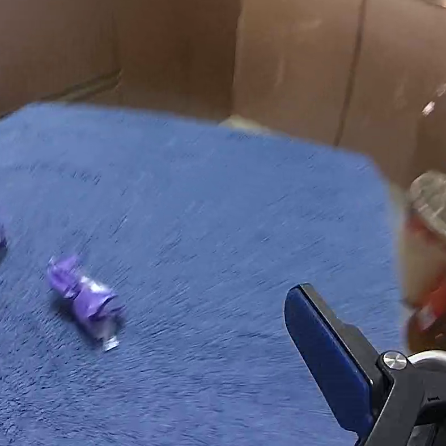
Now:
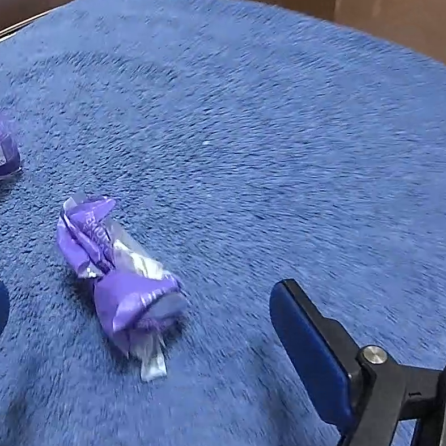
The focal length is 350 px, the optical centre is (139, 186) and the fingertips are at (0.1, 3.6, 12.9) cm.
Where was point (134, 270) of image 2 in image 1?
[93, 290]
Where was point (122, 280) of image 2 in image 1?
[88, 294]
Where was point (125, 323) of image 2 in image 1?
[92, 314]
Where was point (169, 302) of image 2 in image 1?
[115, 302]
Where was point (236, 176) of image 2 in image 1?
[145, 239]
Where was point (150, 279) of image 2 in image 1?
[103, 292]
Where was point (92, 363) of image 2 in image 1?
[76, 346]
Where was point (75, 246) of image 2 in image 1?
[59, 281]
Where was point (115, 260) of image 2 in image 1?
[82, 287]
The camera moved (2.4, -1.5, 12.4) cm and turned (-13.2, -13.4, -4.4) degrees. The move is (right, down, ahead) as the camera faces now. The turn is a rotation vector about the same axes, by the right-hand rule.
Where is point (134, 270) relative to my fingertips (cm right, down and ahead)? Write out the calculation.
Match in image 1: (93, 290)
Lens distortion: too large to triangulate
Estimated depth: about 13.0 cm
Right of the camera = (x - centre x) * depth / focal length = (134 - 139) * 13.0 / 350 = -0.2 cm
Down from the camera = (y - centre y) * depth / focal length = (270 - 186) * 13.0 / 350 = 3.1 cm
Offset = (right, down, depth) - fingertips = (-0.2, 3.1, 13.0) - (0.1, 3.6, 12.9) = (-0.3, -0.5, 0.1) cm
Between the fingers? yes
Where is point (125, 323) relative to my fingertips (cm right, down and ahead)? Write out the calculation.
Match in image 1: (92, 314)
Lens distortion: small
Corrected for the turn = (92, 314) rotated by (13.2, 13.4, 4.4) degrees = (169, 227)
Parallax in y = 227 - 323 = -96 px
Pixels from centre = 227 - 186 = 41 px
Depth = (focal length * move down - pixels from centre * move ahead) / parallax = (350 * (-1.5) - 41 * 12.4) / (-96) = (-525 - 508.4) / (-96) = -1033.4 / (-96) = 10.8 cm
Right of the camera: about -0.5 cm
Down from the camera: about 4.4 cm
Offset = (right, down, depth) - fingertips = (-0.5, 4.4, 10.8) - (0.1, 3.6, 12.9) = (-0.6, 0.8, -2.1) cm
Between the fingers? yes
